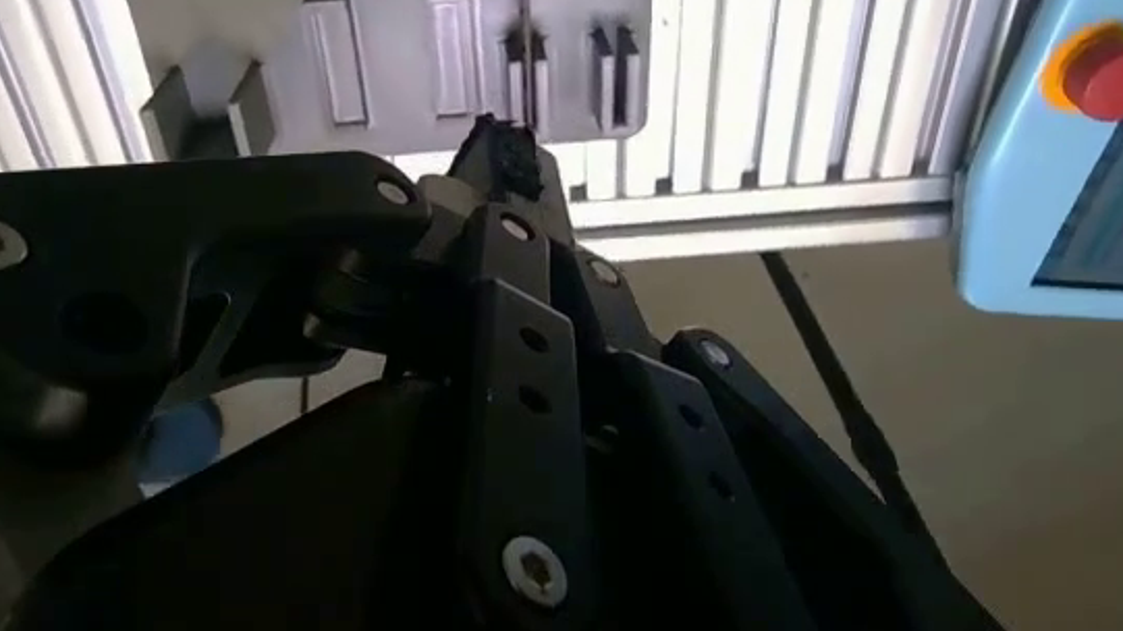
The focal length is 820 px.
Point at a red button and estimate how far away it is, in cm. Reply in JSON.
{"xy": [1105, 79], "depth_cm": 30.1}
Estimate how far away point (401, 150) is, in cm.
35.6
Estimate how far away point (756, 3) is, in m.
0.335
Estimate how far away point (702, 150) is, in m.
0.374
